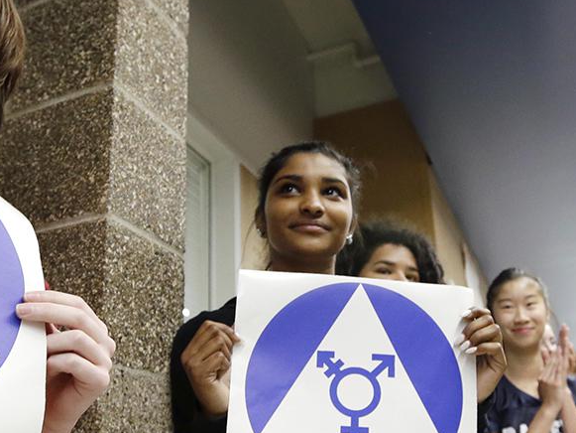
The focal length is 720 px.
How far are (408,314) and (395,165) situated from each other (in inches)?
159

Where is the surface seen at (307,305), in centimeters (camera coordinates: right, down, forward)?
(3, 14, 112)

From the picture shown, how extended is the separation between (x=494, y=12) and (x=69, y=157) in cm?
270

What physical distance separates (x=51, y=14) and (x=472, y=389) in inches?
44.8

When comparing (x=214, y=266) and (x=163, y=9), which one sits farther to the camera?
(x=214, y=266)

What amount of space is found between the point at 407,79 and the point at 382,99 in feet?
3.37

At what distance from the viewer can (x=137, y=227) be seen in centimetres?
136

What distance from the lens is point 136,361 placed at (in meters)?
1.29

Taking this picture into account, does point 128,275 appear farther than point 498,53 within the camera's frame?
No

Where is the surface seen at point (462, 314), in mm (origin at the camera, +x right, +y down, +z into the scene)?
(290, 161, 1163)

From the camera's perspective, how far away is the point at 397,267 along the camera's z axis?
5.79ft

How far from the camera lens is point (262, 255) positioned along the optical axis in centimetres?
192

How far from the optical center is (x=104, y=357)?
825mm

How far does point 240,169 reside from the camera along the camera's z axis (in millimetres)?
3795

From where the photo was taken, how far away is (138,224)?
53.6 inches

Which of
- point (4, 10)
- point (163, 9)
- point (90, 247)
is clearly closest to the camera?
point (4, 10)

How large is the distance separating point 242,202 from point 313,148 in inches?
87.4

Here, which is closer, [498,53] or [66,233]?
[66,233]

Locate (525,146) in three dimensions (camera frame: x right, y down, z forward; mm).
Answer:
(1648, -482, 4838)

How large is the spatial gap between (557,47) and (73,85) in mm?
3052

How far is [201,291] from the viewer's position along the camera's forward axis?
3592mm

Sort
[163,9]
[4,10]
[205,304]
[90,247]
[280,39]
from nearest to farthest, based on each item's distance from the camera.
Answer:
[4,10] → [90,247] → [163,9] → [205,304] → [280,39]

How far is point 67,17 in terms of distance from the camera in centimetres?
151
